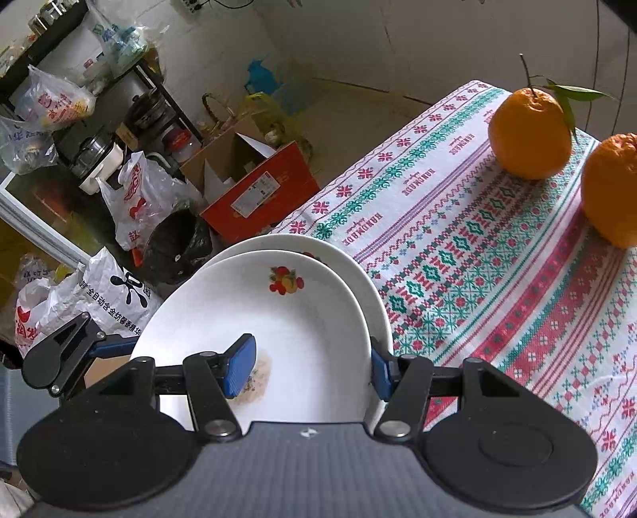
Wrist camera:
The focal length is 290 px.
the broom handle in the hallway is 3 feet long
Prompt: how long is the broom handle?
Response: 3 feet

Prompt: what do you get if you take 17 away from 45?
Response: 28

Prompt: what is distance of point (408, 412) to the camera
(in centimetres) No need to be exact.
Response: 6

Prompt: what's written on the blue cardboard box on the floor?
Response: the cardboard box is red, not blue

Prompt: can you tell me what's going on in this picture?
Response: a black gripper is at two stacked white dishes beside a cloth-covered table with oranges, with a red box, plastic bags and cluttered shelves behind.

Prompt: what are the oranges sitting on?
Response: a patterned tablecloth

